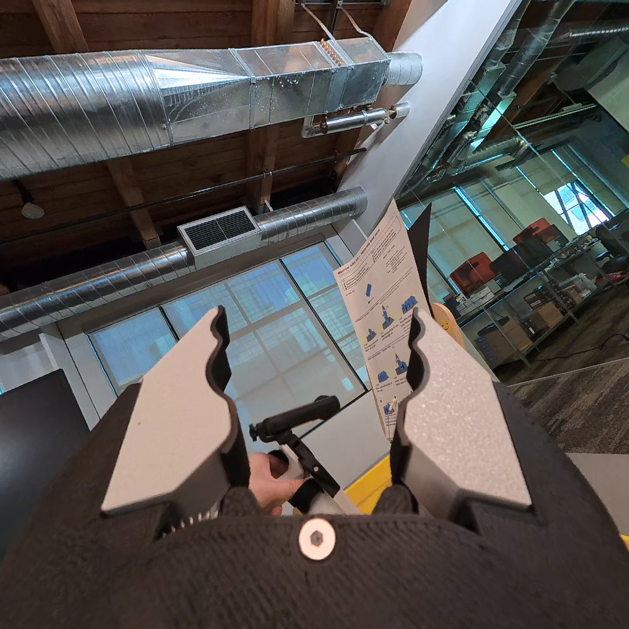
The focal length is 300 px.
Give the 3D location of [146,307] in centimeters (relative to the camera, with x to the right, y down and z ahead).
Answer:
(-179.2, -5.8, 329.6)

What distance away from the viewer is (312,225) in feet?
11.483

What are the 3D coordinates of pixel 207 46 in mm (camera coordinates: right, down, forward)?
(-741, -1847, 2218)

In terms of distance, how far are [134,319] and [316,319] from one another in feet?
6.628

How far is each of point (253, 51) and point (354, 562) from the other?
2.509 m

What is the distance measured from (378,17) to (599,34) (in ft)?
10.231

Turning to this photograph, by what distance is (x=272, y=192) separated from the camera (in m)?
3.871

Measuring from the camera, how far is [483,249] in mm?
4978

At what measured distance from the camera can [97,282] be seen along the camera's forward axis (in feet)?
8.367

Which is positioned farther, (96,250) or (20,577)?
(96,250)

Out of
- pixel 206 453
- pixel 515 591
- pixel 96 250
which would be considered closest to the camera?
pixel 515 591

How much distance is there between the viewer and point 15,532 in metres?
1.301

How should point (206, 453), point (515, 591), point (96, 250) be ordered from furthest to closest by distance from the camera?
point (96, 250), point (206, 453), point (515, 591)

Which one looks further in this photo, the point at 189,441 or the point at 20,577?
the point at 189,441

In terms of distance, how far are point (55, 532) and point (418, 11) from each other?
3.468m

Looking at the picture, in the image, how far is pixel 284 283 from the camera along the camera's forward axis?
154.19 inches

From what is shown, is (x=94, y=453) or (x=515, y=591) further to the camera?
(x=94, y=453)

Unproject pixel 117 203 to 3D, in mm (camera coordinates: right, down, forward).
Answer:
(-1778, -989, 2838)

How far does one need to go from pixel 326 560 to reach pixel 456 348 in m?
0.075

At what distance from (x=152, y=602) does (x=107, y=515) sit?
0.072ft

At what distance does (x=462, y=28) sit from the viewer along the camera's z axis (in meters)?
2.233

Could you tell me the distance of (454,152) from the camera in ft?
13.044

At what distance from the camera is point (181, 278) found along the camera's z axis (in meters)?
3.485
